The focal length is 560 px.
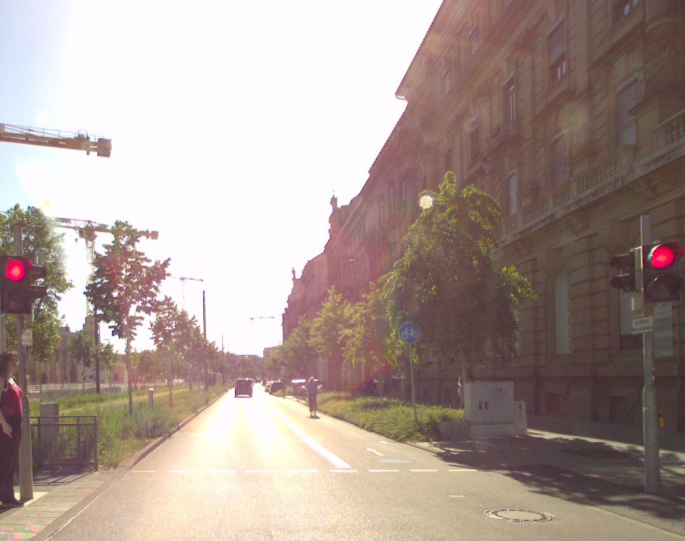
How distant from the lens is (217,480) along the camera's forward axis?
7998 mm

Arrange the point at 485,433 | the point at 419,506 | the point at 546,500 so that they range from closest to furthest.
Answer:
the point at 419,506, the point at 546,500, the point at 485,433

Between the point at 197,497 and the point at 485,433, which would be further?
the point at 485,433

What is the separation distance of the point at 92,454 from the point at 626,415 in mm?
14628

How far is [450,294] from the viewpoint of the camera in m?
16.9

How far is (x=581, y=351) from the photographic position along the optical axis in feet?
61.7

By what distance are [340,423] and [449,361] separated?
11296 mm

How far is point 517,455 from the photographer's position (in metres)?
11.4

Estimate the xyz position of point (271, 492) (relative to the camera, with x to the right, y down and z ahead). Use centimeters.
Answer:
(-96, 295, 724)

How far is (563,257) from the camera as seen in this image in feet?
67.2

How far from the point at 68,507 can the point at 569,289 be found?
17.7 metres

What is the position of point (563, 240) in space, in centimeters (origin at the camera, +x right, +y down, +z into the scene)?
(677, -75, 2021)

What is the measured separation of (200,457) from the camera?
1061cm

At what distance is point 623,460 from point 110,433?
10.2m

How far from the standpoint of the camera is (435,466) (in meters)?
10.2

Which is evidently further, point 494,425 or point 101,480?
point 494,425

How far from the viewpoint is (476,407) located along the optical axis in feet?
49.5

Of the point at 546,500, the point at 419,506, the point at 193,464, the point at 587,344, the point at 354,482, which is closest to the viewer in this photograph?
the point at 419,506

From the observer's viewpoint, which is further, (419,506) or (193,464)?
(193,464)

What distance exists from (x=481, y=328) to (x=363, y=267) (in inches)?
1418

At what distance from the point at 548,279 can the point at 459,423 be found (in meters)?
8.30

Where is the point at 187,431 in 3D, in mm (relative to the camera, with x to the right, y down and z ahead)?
(-4805, 4844, 16425)

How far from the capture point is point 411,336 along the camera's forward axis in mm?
16074
